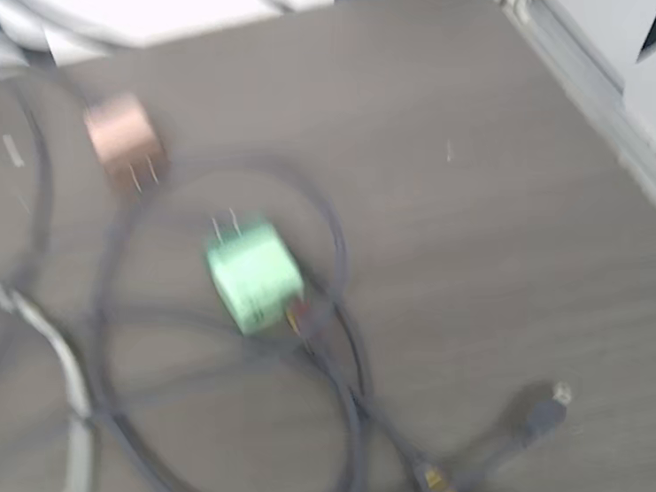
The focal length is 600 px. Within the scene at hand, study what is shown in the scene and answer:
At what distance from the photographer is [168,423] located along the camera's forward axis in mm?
265

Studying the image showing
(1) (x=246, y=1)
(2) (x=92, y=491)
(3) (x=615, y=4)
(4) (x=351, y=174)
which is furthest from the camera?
(1) (x=246, y=1)

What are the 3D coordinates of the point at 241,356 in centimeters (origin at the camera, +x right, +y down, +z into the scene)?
(-4.4, 4.9, 28.5)

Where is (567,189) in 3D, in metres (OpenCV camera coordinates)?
(0.126, -0.030, 0.358)

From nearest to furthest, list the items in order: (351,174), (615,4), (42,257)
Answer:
(42,257), (351,174), (615,4)

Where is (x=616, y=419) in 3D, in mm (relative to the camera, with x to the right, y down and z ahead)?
(119, 69, 287)

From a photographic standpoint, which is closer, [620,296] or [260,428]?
[260,428]

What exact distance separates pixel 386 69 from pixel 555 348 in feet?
0.64

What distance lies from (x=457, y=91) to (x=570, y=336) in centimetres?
16.2

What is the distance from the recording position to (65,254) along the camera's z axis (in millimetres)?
309

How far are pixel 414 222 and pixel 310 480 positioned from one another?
5.53 inches

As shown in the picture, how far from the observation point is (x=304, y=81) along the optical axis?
0.39 meters

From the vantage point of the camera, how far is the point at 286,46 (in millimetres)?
409

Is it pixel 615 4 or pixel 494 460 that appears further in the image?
pixel 615 4

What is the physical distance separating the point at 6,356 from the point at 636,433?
288 mm

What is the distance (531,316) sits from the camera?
31.2cm

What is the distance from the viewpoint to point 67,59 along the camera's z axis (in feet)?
1.28

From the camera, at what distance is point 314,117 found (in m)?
0.38

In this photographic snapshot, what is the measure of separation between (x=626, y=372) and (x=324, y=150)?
0.18 metres

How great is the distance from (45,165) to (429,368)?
0.809 ft

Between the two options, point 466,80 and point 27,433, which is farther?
point 466,80

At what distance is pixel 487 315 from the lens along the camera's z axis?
0.31m

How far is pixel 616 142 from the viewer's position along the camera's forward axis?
1.245 ft
